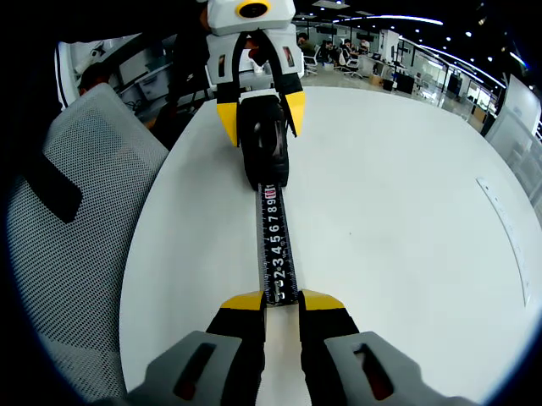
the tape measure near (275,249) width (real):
2.3 centimetres.
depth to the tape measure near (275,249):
13.2 centimetres.
